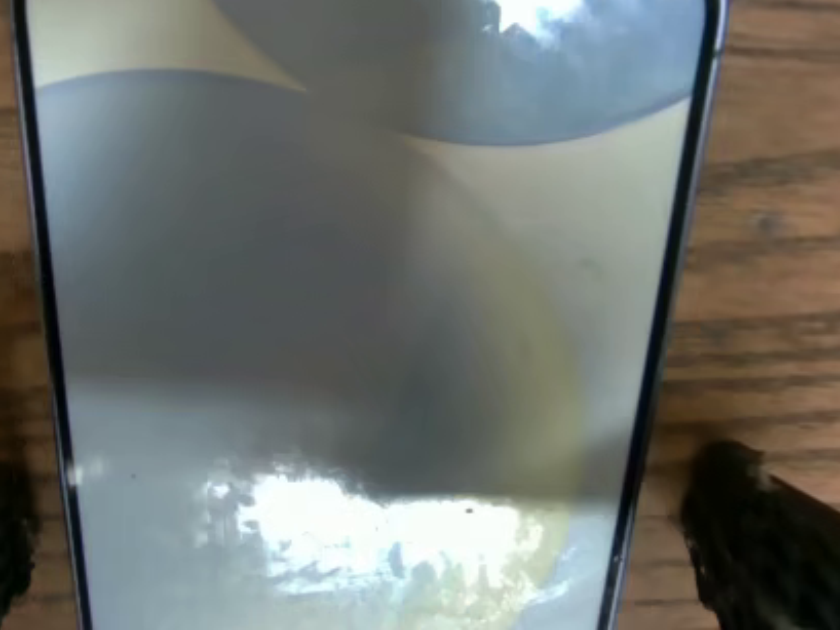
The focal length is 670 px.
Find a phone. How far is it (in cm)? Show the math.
Pixel: (364, 109)
Edge pixels: (40, 270), (678, 270)
Apparent size = 678 − 40 = 638 px
Actual size ≈ 7.9 cm
Depth = focal length × actual size / apparent size = 670 × 7.9 / 638 = 8.3 cm
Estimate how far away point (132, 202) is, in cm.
7.9
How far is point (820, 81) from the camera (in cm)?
8.0
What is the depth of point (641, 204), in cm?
7.9
